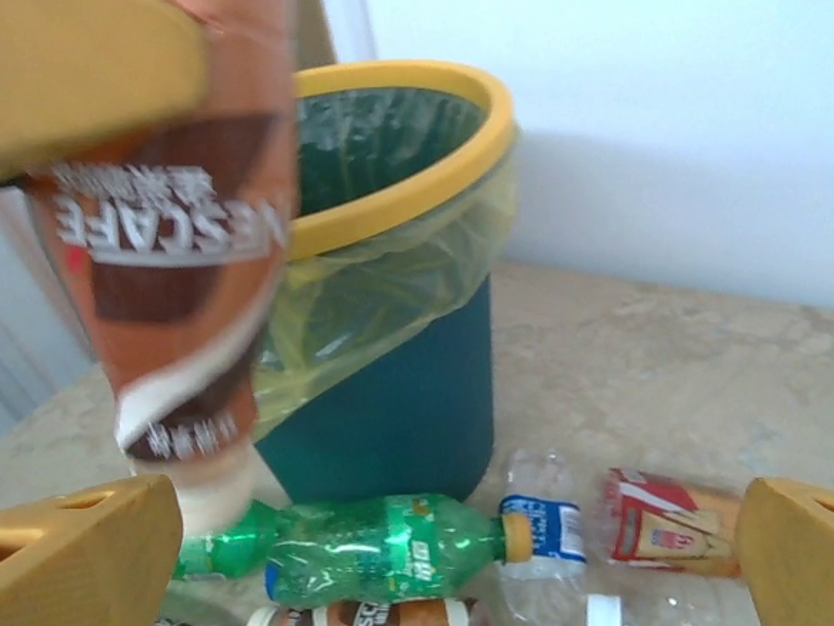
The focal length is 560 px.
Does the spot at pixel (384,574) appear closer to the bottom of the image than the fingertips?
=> Yes.
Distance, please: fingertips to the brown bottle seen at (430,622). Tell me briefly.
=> About 11.3 in straight-line.
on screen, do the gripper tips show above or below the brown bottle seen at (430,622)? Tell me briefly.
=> In the image, the gripper tips are above the brown bottle seen at (430,622).
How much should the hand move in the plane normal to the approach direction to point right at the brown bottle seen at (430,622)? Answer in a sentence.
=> The gripper should go 0.6 in left and 9.8 in down.
